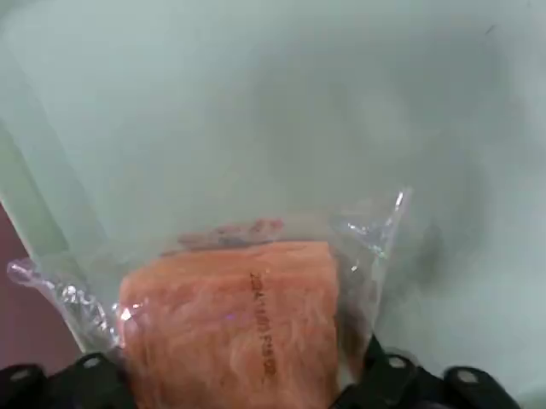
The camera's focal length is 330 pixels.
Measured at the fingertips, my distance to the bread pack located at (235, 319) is 5.7 cm.
